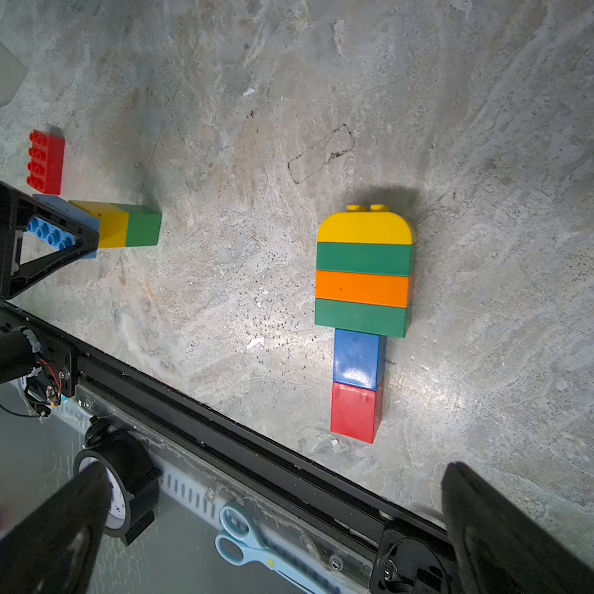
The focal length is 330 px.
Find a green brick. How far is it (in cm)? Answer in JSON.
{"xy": [379, 320], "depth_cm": 22.6}
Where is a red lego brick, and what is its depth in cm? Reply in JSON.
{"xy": [357, 403], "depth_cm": 24.3}
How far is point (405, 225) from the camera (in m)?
0.211
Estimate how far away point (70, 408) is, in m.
0.476
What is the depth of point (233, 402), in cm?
33.8
